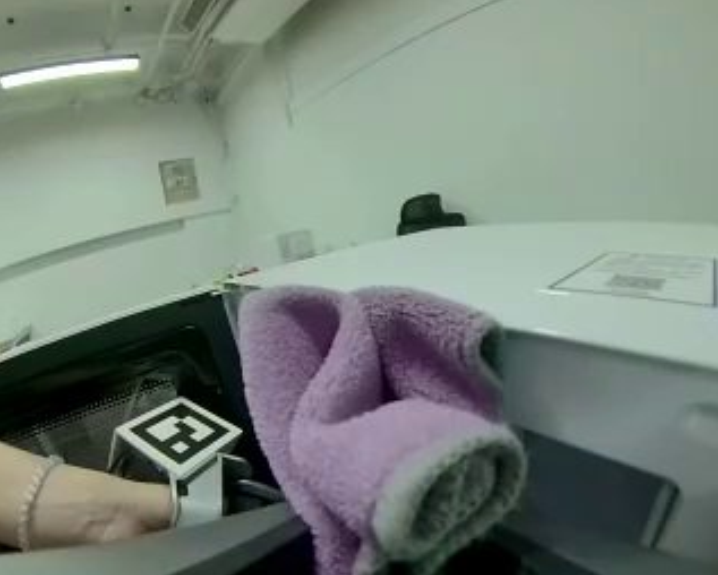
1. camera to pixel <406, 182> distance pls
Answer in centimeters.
231.2 centimeters
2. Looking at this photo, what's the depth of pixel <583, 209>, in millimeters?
1466 millimeters
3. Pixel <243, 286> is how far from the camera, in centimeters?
24.9 centimeters
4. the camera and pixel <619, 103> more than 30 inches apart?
yes
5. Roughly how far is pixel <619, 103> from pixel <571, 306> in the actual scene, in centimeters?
180.2 centimeters
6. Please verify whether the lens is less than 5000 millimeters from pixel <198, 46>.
yes
